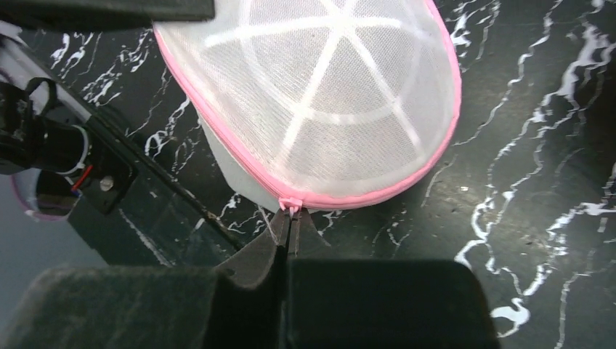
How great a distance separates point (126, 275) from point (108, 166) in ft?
1.402

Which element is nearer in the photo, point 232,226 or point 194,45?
point 194,45

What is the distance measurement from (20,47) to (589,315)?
2.569 ft

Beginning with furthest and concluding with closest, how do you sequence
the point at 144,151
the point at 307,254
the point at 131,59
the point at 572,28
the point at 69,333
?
1. the point at 131,59
2. the point at 144,151
3. the point at 572,28
4. the point at 307,254
5. the point at 69,333

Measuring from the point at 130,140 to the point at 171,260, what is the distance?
6.44 inches

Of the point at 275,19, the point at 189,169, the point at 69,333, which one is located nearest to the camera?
the point at 69,333

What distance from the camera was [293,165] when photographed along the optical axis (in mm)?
133

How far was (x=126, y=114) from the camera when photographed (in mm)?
403

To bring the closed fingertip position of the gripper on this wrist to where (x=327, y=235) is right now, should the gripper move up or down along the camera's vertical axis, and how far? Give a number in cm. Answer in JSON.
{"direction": "down", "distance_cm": 3.7}

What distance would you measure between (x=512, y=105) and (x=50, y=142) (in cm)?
47.4

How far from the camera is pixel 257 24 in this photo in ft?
0.435

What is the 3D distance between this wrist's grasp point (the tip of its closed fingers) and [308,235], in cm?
4.6

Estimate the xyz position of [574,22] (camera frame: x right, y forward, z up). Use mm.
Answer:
(221, 259, 129)

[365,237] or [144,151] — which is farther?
[144,151]

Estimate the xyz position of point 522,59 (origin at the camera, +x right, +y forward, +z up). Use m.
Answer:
(0.184, 0.267, 0.102)

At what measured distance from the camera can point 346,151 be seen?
0.436 ft

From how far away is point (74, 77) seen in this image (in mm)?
448

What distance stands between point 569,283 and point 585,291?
10mm

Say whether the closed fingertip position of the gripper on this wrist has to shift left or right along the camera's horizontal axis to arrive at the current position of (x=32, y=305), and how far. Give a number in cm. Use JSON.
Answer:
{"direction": "left", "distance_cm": 2.0}

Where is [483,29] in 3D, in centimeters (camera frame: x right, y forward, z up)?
(15.8, 28.2, 13.4)

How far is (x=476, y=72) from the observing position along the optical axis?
277mm

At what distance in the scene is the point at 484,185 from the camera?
260 mm

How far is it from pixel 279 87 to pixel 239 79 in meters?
0.017

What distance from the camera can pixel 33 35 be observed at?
1.628 feet

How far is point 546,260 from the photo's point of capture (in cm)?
23.8

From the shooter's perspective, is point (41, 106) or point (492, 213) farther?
point (41, 106)

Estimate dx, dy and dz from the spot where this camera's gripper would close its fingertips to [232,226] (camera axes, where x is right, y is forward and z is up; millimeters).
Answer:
(-71, 178, -33)
